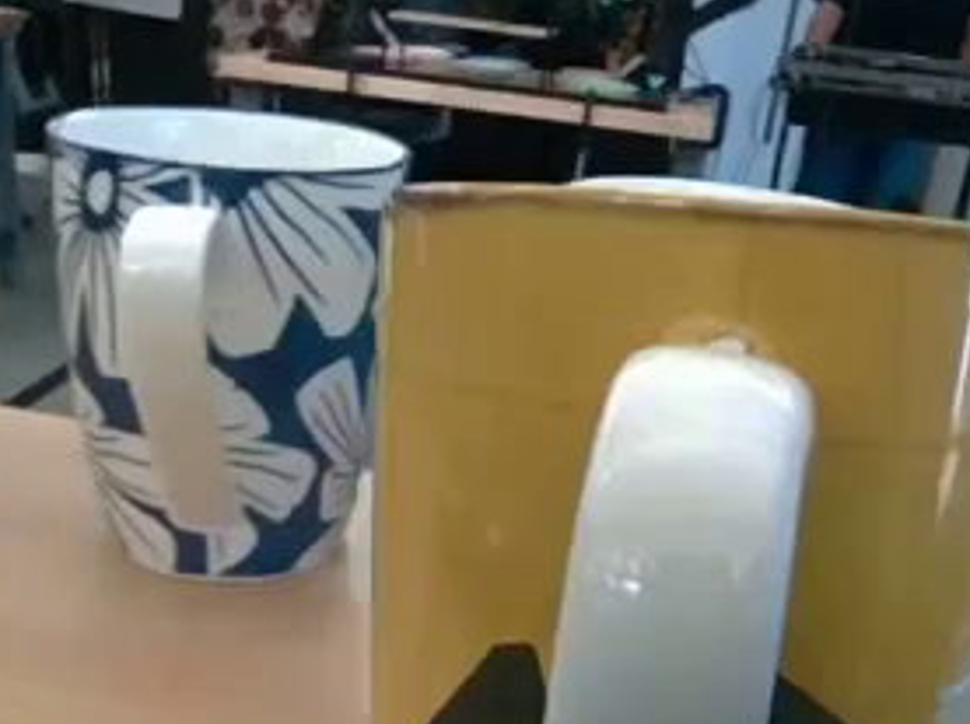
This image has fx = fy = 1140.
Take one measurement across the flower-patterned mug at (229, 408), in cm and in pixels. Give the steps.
True size ≈ 12.0 cm
Edge pixels: (229, 113), (229, 578)
Size in pixels = 578 − 113 = 465 px
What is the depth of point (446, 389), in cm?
11.5
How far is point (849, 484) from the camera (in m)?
0.106
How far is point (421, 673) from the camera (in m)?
0.128
